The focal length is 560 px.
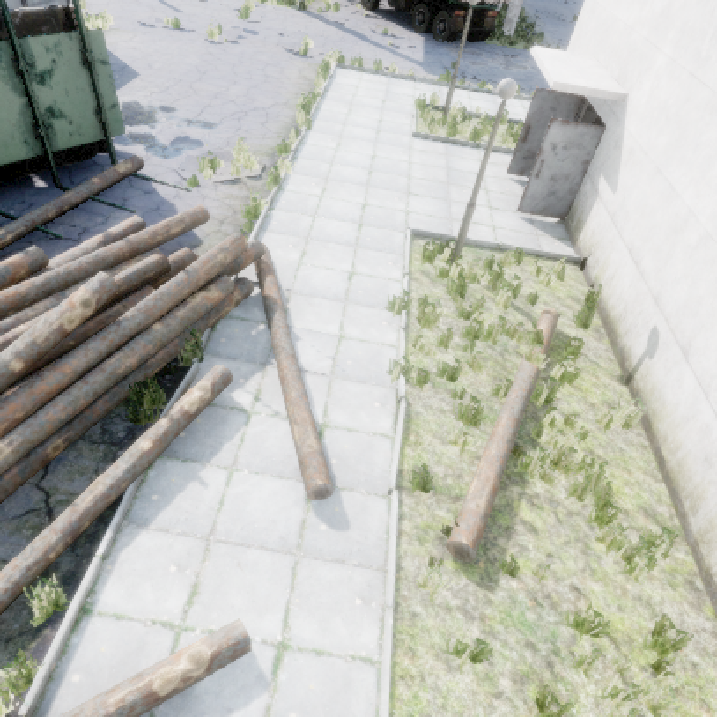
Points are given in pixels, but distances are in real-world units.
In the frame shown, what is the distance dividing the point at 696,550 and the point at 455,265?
6101mm

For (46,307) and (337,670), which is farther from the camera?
(46,307)

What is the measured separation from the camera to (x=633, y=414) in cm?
876

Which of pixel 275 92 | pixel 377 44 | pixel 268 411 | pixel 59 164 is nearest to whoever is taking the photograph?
pixel 268 411

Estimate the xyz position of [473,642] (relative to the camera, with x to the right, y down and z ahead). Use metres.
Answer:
(1.17, 2.94, 5.80)

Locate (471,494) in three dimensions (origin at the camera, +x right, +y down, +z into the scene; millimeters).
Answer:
(1360, 1667, 6896)

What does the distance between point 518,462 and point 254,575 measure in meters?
3.75

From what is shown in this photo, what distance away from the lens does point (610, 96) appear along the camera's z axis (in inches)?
460

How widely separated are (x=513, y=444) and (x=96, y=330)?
592 centimetres

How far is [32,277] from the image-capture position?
817 cm

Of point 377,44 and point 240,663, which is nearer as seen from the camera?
point 240,663

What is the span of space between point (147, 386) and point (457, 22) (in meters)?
25.4

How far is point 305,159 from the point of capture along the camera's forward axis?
47.8ft

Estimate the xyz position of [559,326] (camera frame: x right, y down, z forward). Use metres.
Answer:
(3.65, -0.56, 10.49)

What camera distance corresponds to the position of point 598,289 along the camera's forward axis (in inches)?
444

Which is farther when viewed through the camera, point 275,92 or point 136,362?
point 275,92

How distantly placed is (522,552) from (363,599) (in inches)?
81.0

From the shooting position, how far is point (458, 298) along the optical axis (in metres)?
10.5

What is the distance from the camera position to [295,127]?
16.1m

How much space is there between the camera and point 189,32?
2221 cm

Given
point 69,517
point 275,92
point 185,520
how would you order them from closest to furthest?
point 69,517, point 185,520, point 275,92

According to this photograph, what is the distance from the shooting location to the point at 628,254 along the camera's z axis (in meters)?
10.3

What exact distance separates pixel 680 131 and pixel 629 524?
633cm
